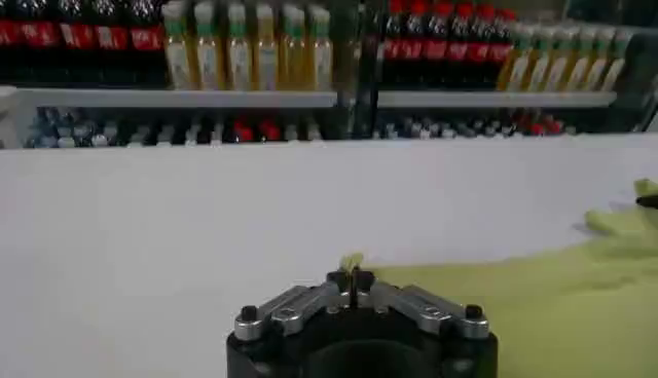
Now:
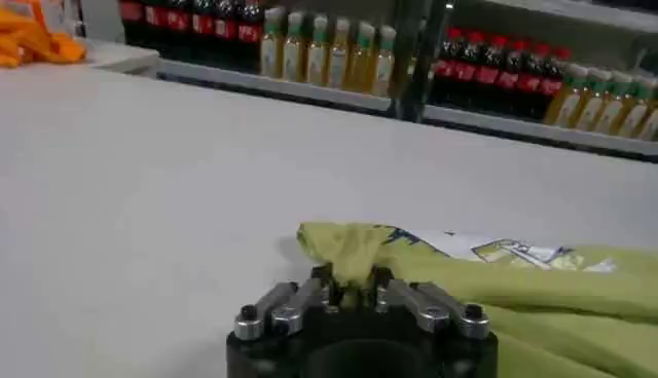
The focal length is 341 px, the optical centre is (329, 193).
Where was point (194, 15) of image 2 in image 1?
[63, 25]
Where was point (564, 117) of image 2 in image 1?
[516, 81]
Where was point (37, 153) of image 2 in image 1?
out of view
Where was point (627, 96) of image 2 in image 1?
[570, 50]
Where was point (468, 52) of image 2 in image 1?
[412, 27]
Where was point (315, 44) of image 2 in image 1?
[235, 41]
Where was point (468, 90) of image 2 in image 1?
[418, 69]
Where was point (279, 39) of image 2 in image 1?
[188, 41]
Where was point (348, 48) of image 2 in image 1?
[276, 41]
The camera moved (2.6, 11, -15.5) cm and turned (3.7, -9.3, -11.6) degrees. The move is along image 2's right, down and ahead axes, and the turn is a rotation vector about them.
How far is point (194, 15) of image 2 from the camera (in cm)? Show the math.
Match in image 1: (63, 25)
Lens distortion: small
With the camera's turn undone = (63, 25) rotated by (-3.7, 9.3, 11.6) degrees = (180, 27)
Disparity in x = 180 - 194 = -14 px
Pixels from centre = 180 - 329 = -149 px
Depth = (focal length · move right - pixels from centre · move ahead) / disparity = (341 · 2.6 - (-149) · (-15.5)) / (-14) = (886.6 - 2309.5) / (-14) = -1422.9 / (-14) = 101.6 cm
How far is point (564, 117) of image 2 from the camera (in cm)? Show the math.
Match in image 1: (516, 81)
Lens distortion: small
With the camera's turn undone = (516, 81) rotated by (-3.7, 9.3, 11.6) degrees = (611, 143)
Disparity in x = 611 - 564 = 47 px
Pixels from centre = 611 - 329 = 282 px
Depth = (focal length · move right - pixels from centre · move ahead) / disparity = (341 · 2.6 - 282 · (-15.5)) / 47 = (886.6 - (-4371)) / 47 = 5257.6 / 47 = 111.9 cm
